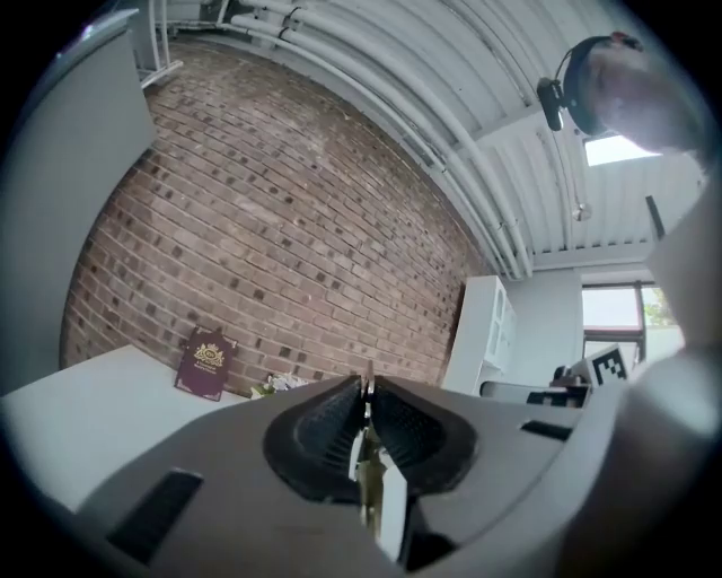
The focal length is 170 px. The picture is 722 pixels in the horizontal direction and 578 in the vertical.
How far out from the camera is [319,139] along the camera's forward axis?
2.417ft

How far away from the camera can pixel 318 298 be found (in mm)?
720

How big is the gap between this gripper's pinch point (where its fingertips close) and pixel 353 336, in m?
0.720

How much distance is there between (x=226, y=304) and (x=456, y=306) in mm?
1522

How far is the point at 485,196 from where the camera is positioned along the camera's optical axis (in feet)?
3.902

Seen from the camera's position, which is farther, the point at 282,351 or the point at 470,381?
the point at 470,381

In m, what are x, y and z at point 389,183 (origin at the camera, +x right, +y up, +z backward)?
(0.169, 0.676, -0.985)

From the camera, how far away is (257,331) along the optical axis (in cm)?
58.0

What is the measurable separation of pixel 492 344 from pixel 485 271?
3.529 ft

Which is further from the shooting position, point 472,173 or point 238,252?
point 472,173

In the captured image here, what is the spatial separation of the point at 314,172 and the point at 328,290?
1.935 feet

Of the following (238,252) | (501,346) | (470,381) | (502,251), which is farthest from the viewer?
(502,251)

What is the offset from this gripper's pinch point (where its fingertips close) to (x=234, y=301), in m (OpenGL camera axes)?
(-0.488, 0.003, -0.430)

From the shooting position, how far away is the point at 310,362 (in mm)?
684

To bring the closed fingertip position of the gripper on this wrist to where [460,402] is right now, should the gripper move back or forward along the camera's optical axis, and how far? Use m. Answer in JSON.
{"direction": "back", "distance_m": 0.044}

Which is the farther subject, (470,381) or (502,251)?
(502,251)

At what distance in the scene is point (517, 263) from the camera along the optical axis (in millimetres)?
1657

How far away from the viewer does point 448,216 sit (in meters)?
1.351

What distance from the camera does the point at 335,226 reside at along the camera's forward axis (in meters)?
0.776

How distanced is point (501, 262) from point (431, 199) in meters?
1.357

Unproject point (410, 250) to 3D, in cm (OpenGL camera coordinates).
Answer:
(29.5, 24.3, -104.1)

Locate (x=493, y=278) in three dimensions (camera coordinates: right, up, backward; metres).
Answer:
(1.020, 0.079, -1.143)

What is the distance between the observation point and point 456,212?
4.731 ft

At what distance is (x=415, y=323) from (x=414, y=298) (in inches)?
6.26

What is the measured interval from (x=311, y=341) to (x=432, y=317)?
839 millimetres

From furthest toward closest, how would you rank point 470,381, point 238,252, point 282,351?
point 470,381
point 282,351
point 238,252

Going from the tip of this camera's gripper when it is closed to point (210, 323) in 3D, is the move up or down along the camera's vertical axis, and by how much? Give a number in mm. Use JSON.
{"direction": "down", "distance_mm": 74}
